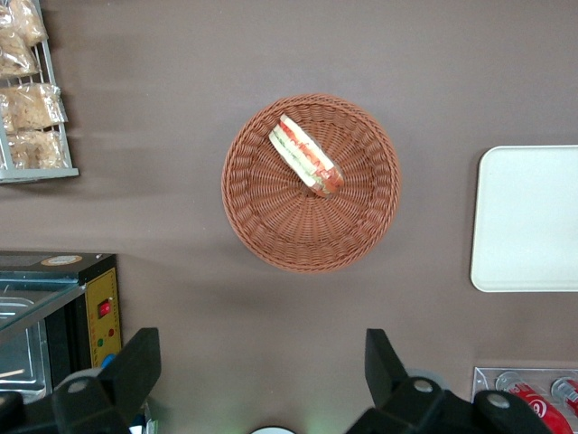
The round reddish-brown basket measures 29.2 centimetres across.
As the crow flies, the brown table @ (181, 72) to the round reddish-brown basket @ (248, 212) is 26.8 centimetres.
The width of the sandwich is 5.2 centimetres.
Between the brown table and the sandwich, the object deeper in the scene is the brown table.
